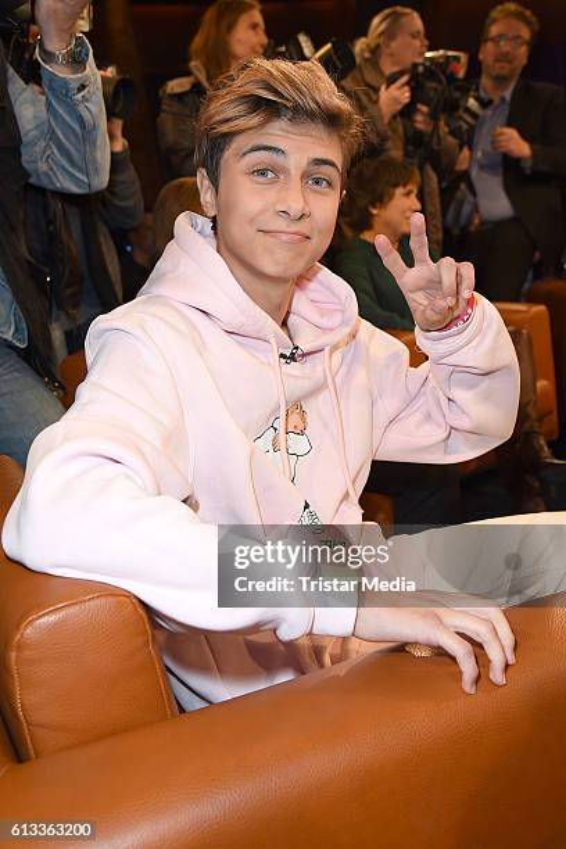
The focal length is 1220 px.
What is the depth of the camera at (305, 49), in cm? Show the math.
Endpoints: (268, 46), (347, 75)
Physical span ≈ 20.5 cm
Span in the image = √((347 − 268)² + (75 − 46)²) = 84 px
Distance from the camera = focal length × physical span / span in the image = 1220 × 20.5 / 84 = 297.7 cm
